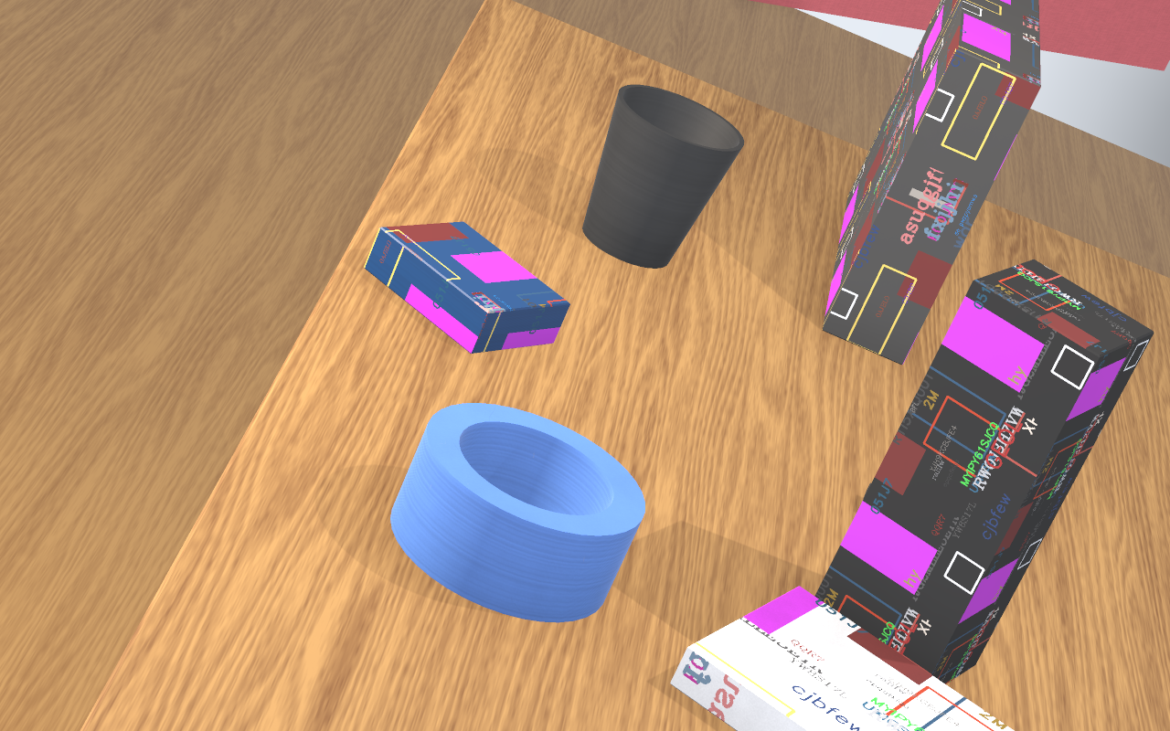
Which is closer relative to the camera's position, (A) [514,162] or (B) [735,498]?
(B) [735,498]

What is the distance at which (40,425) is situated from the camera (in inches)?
121.78

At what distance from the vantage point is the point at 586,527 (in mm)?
1203

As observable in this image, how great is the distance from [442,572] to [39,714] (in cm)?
150.0

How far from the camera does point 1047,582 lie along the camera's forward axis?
4.800 feet

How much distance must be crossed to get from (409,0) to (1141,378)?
328.3cm

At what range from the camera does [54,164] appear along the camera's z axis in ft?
12.23

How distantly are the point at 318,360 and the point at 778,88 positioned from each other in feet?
13.35

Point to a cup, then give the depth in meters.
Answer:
(656,174), 1.601 meters

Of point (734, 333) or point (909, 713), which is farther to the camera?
point (734, 333)

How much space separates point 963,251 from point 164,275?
1.85 meters

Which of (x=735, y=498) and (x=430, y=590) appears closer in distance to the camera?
(x=430, y=590)

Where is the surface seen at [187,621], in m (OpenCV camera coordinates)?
(-0.162, 0.105, 1.103)

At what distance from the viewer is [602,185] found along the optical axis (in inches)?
64.04

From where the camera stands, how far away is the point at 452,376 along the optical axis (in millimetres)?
1400

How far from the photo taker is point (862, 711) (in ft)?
3.97

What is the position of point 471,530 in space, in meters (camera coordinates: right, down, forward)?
(-0.050, 0.073, 1.195)

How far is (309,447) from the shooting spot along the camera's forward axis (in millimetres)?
1273
